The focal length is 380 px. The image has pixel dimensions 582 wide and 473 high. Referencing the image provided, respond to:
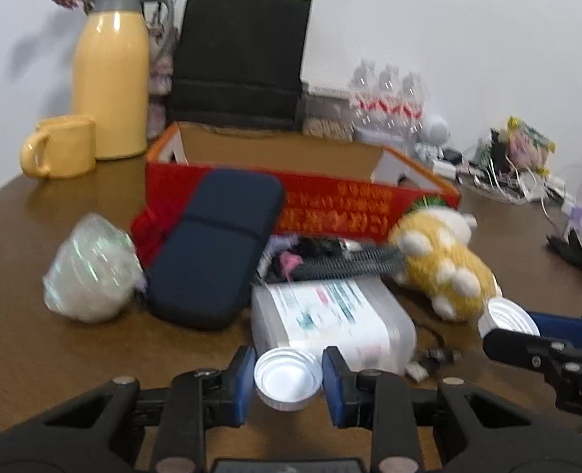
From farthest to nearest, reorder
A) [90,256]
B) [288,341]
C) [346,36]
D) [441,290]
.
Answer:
[346,36] → [441,290] → [90,256] → [288,341]

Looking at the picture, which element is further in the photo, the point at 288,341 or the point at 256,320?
the point at 256,320

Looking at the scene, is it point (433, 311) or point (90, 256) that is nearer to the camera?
point (90, 256)

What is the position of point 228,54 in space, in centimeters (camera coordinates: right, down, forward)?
(-12.0, -35.7, 67.7)

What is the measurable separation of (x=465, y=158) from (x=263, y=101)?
1.906ft

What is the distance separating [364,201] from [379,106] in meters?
0.54

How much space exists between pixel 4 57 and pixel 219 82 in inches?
22.75

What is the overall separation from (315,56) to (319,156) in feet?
1.21

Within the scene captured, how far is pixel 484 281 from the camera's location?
0.863ft

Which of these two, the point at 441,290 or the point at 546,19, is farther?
the point at 546,19

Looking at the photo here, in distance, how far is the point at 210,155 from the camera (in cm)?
54.3

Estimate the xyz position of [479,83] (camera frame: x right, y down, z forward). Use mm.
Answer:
(499, -417, 864)

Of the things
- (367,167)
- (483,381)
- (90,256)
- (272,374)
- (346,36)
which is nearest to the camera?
(272,374)

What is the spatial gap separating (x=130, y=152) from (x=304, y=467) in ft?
2.03

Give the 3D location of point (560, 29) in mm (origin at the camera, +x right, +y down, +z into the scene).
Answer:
(808, -647, 802)

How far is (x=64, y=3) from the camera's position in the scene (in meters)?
0.48

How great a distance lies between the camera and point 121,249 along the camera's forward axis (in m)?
0.23

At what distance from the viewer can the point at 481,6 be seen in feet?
2.53

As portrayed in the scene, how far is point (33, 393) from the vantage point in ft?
0.53

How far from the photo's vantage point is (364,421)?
99 mm

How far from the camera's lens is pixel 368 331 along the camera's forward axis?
19.4 centimetres

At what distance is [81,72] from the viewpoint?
49.7cm

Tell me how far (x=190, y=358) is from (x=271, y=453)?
0.08 m
